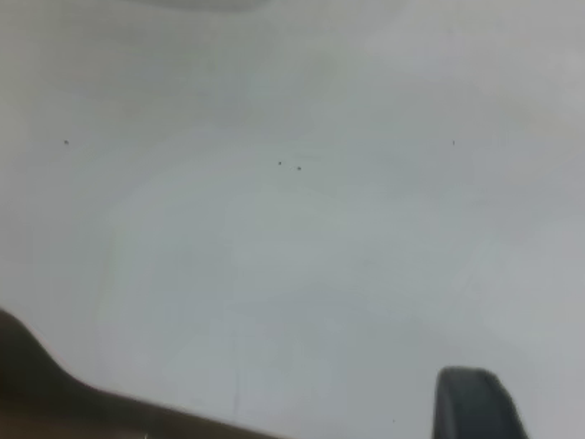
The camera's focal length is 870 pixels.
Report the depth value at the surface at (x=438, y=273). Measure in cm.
41.3 cm.
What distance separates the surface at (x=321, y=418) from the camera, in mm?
It's roughly 393 mm from the lens.
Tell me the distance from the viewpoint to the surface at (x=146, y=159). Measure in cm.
About 42.2 cm from the camera.
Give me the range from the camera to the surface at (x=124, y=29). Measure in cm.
Approximately 44.0 cm.
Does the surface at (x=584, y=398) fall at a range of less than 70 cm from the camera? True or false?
true
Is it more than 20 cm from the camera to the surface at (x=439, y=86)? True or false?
true
